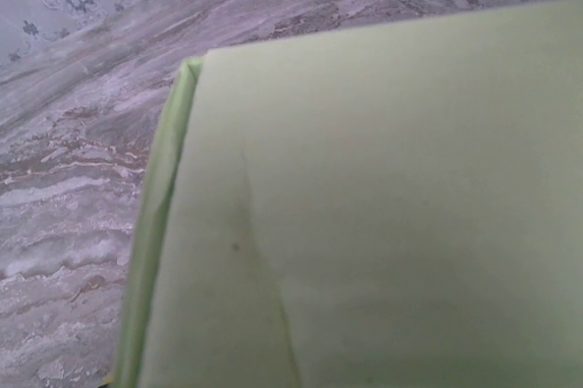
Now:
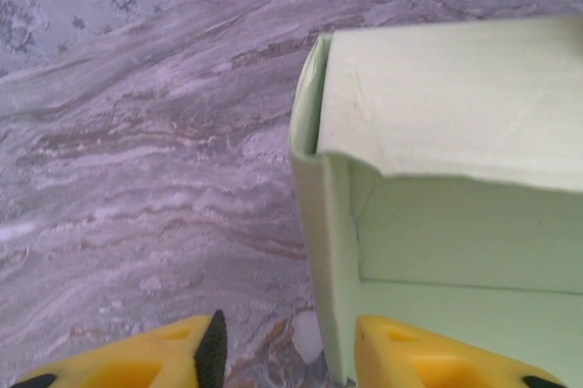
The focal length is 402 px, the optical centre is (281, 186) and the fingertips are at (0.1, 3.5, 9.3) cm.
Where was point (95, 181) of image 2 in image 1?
[15, 225]
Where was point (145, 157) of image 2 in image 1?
[75, 192]
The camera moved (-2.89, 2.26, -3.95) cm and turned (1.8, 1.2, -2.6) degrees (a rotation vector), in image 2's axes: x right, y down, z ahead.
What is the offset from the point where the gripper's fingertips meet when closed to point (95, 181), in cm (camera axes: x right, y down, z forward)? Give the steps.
Match in image 1: (15, 225)
Lens distortion: small
Without the rotation = (15, 225) rotated by (-1.8, -1.2, 2.6) degrees = (0, 226)
Shift in x = 0 − 95 = -95 px
Pixels from centre = 0 − 281 = -281 px
Depth = (focal length × move right − pixels from centre × move ahead) / shift = (402 × (-2.89) − (-281) × (-3.95)) / (-95) = (-1161.78 − 1109.95) / (-95) = -2271.73 / (-95) = 23.9 cm
Right of the camera = (x − centre x) × depth / focal length = (95 − 281) × 23.9 / 402 = -11.1 cm
Down from the camera = (y − centre y) × depth / focal length = (181 − 186) × 23.9 / 402 = -0.3 cm
From the fingertips = (right, down, depth) − fingertips = (-11.1, -0.3, 23.9) − (0.1, 3.5, 9.3) = (-11.2, -3.8, 14.6) cm
Between the fingers? no
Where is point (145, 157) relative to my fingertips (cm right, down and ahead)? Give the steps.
Match in image 1: (75, 192)
Lens distortion: small
Without the rotation = (75, 192) rotated by (-1.8, -1.2, 2.6) degrees = (64, 195)
Shift in x = 64 − 145 = -81 px
Pixels from centre = 64 − 281 = -217 px
Depth = (focal length × move right − pixels from centre × move ahead) / shift = (402 × (-2.89) − (-217) × (-3.95)) / (-81) = (-1161.78 − 857.15) / (-81) = -2018.93 / (-81) = 24.9 cm
Right of the camera = (x − centre x) × depth / focal length = (145 − 281) × 24.9 / 402 = -8.4 cm
Down from the camera = (y − centre y) × depth / focal length = (157 − 186) × 24.9 / 402 = -1.8 cm
From the fingertips = (right, down, depth) − fingertips = (-8.4, -1.8, 24.9) − (0.1, 3.5, 9.3) = (-8.5, -5.3, 15.6) cm
Between the fingers? no
